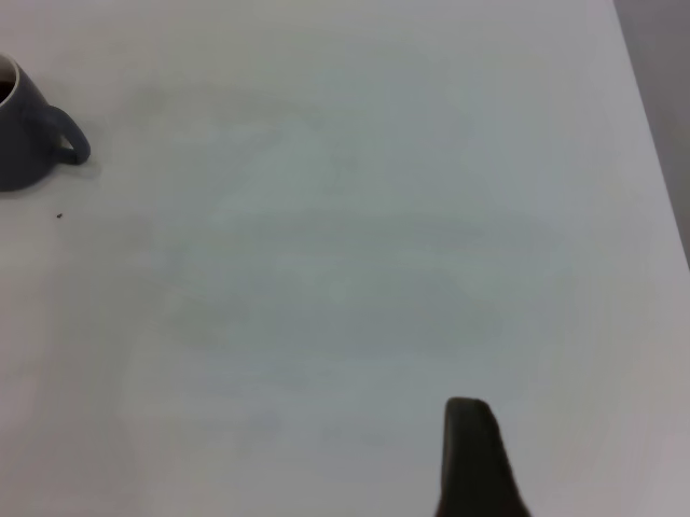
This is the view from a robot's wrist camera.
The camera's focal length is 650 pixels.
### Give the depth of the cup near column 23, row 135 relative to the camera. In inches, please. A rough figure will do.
21 inches.

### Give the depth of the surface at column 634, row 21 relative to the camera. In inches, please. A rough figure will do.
31 inches.

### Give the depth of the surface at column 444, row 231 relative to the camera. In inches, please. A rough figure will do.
22 inches.

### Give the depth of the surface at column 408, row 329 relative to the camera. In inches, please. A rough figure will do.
20 inches.

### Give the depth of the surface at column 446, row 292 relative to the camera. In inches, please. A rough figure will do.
21 inches.

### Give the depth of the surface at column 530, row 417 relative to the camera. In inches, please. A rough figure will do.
19 inches.

